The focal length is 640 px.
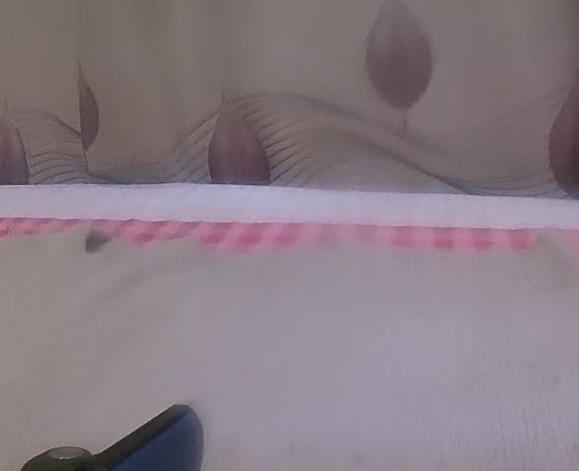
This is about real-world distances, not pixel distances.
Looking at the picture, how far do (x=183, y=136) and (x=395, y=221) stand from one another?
202mm

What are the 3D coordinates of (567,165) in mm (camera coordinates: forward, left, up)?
(480, -217, 57)

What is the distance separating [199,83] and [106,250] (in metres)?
0.195

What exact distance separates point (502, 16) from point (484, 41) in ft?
0.078

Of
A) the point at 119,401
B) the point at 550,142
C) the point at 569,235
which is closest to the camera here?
the point at 119,401

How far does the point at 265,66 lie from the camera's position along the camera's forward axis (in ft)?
1.679

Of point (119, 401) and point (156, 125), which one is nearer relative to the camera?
point (119, 401)

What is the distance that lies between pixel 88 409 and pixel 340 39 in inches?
14.30

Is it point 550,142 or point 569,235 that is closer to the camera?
point 569,235

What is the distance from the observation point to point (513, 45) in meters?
0.463

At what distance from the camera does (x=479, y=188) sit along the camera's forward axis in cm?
50.4

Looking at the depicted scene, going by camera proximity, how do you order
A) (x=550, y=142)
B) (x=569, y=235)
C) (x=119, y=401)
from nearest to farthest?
(x=119, y=401) → (x=569, y=235) → (x=550, y=142)

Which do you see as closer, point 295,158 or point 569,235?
point 569,235

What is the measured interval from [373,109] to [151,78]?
184 millimetres

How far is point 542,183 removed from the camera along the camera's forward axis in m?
0.489

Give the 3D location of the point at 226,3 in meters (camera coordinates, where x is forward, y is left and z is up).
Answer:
(0.500, 0.056, 0.184)

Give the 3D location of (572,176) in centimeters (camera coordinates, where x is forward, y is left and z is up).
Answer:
(48.1, -22.2, 4.9)

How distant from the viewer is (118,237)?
434mm

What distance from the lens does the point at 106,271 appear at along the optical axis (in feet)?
1.135

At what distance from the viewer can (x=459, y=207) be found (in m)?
0.467

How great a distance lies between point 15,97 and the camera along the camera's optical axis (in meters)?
0.574

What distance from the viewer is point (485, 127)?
1.602 ft

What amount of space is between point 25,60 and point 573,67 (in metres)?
0.476
